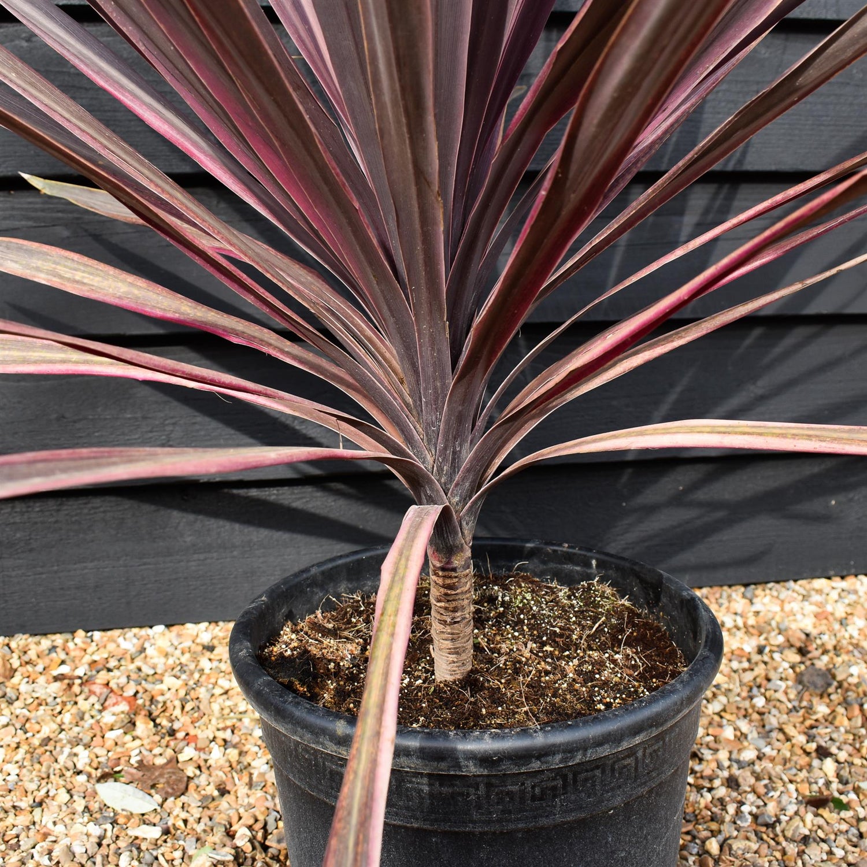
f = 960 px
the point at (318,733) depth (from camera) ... 56.7 cm
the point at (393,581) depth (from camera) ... 48.8 cm
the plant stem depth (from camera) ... 63.0 cm
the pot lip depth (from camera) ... 54.5 cm
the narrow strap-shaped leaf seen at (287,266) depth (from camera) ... 63.8 cm
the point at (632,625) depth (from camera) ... 72.0 cm
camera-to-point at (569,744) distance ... 55.0 cm
